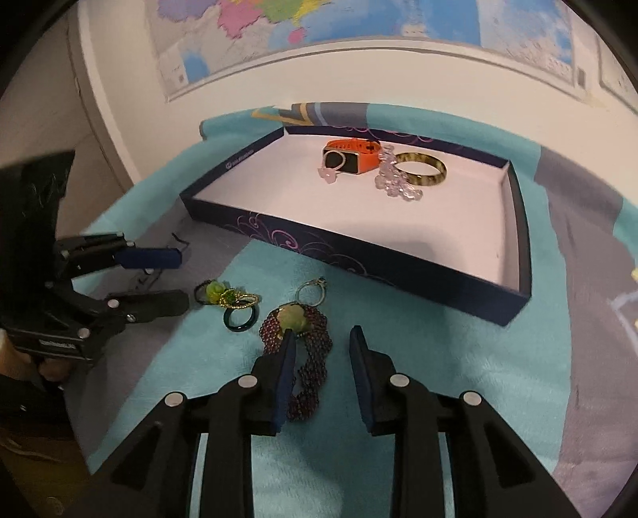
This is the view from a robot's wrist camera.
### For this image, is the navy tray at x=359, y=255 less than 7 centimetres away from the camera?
No

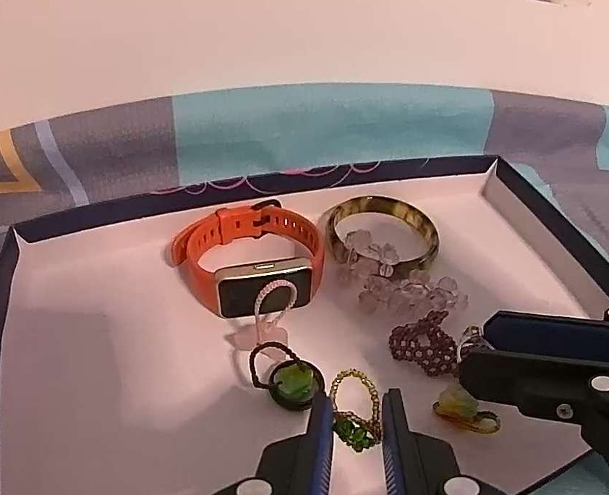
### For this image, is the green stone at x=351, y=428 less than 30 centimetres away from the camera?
Yes

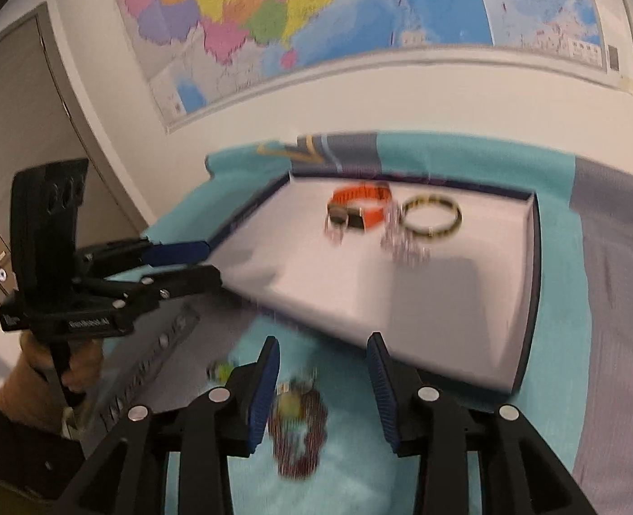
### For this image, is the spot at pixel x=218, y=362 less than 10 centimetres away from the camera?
No

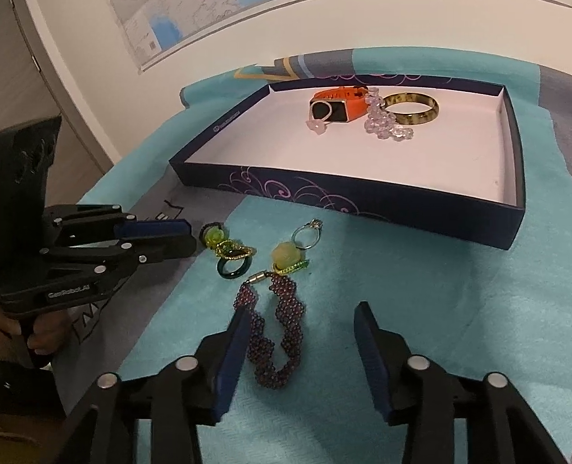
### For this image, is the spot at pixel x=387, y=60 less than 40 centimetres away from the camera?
Yes

